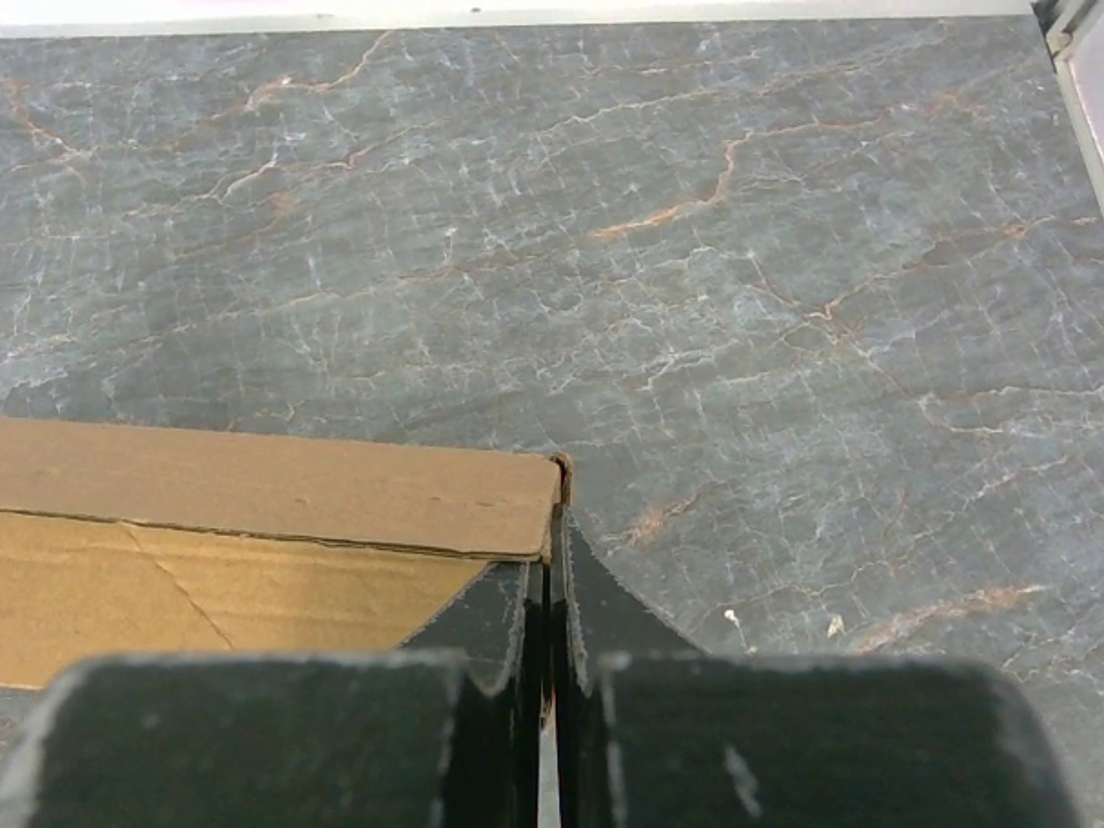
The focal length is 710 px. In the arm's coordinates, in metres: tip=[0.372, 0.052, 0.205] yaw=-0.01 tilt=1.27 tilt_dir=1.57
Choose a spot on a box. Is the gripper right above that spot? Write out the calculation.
Box: at (149, 540)
Where the gripper would land: (563, 635)
Gap right in the picture ≈ -0.083 m
Gap up in the picture ≈ -0.003 m
Picture right, in the arm's axes = (cos(yaw), sin(yaw)) = (cos(-0.01), sin(-0.01)) = (1.000, -0.010)
Picture up, in the arm's axes = (-sin(yaw), cos(yaw)) = (0.010, 1.000)
Move = gap right * picture right + gap up * picture up = -0.083 * (1.000, -0.010) + (-0.003) * (0.010, 1.000) = (-0.083, -0.002) m
Goal = tip + move = (0.372, 0.052) + (-0.083, -0.002) = (0.289, 0.050) m
Distance to move = sqrt((-0.083)^2 + (-0.002)^2) = 0.083 m
Lined up (within 0.02 m)? 0.083 >= 0.02, so no
